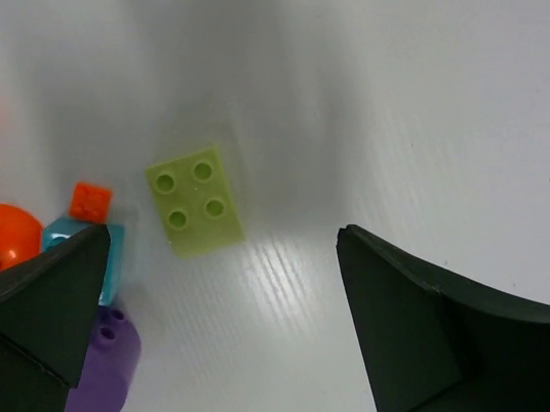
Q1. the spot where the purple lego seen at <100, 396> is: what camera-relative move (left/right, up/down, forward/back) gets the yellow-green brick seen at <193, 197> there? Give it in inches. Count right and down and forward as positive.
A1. -1.6, 3.4, 0.1

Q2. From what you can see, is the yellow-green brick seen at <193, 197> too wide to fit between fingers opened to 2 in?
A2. nope

